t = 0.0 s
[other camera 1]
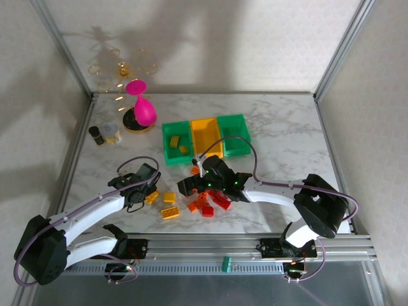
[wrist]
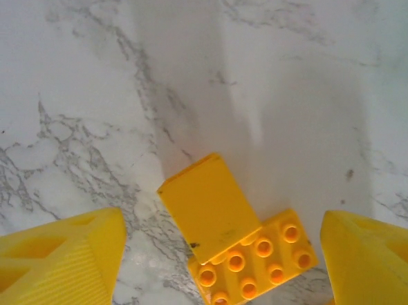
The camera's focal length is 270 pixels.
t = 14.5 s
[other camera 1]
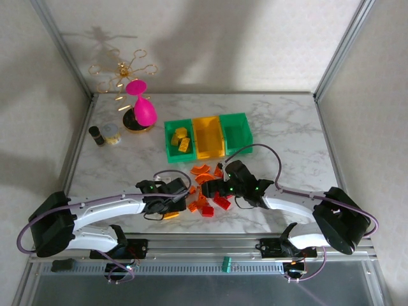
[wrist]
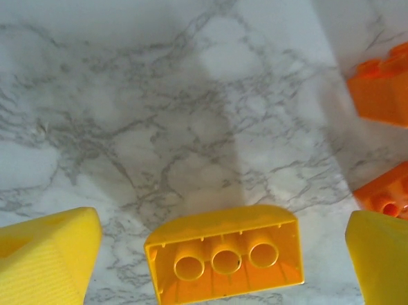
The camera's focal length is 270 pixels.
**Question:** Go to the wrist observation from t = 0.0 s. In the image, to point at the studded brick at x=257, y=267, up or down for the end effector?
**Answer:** down

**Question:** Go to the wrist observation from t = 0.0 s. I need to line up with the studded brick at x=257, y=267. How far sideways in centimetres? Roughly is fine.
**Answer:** right by 2 centimeters

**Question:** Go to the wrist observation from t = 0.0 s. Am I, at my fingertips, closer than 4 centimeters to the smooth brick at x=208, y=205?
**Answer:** yes

